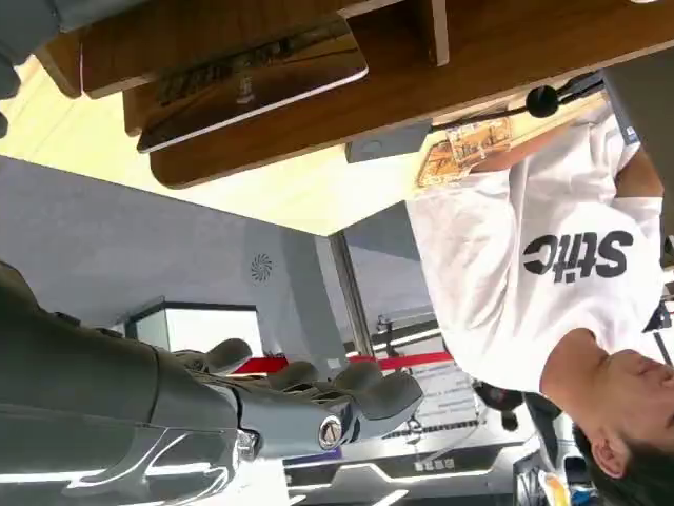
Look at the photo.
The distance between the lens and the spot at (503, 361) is 29 in.
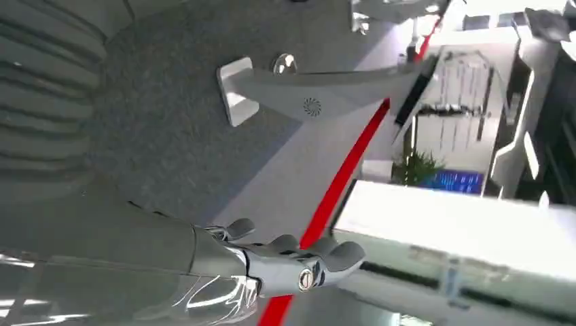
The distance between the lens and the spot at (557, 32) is 147 in.
